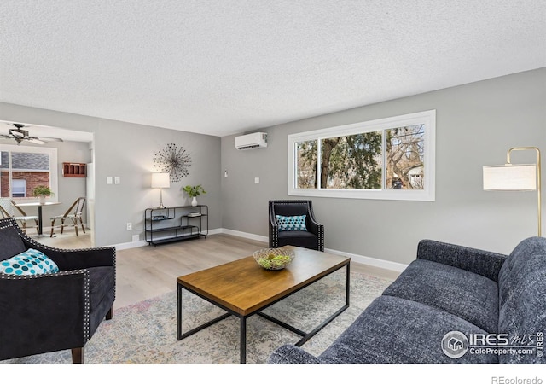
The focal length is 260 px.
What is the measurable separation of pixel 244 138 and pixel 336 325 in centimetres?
390

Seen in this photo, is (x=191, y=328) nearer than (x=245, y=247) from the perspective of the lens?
Yes

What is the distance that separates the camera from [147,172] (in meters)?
4.92

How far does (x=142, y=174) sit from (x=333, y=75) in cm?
389

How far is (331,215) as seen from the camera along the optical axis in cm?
414

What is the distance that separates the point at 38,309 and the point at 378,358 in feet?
5.93

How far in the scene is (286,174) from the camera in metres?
4.73

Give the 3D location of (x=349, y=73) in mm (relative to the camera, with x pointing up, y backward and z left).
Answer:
(1207, -2621, -780)

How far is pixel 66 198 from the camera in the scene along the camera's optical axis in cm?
636

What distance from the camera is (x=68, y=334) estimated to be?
1.50m

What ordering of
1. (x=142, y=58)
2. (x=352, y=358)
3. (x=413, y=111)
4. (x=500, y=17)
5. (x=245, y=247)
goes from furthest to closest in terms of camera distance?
(x=245, y=247) → (x=413, y=111) → (x=142, y=58) → (x=500, y=17) → (x=352, y=358)

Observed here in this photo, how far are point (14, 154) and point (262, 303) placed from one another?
7.42m

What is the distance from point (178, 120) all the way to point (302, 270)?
3.58 metres

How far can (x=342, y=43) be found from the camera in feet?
6.79

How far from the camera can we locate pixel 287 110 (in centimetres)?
393

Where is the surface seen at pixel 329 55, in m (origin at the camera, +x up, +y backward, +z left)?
(1.20, -2.26, -0.50)

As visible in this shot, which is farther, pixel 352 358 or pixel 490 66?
pixel 490 66

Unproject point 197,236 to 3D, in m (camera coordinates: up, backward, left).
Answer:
(-0.94, -5.37, 1.58)

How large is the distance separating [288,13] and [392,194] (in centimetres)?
263

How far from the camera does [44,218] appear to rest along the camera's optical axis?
240 inches

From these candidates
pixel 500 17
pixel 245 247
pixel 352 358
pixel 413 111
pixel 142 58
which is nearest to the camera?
pixel 352 358

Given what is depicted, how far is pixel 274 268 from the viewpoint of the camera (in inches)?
84.0

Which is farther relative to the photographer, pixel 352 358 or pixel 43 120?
pixel 43 120
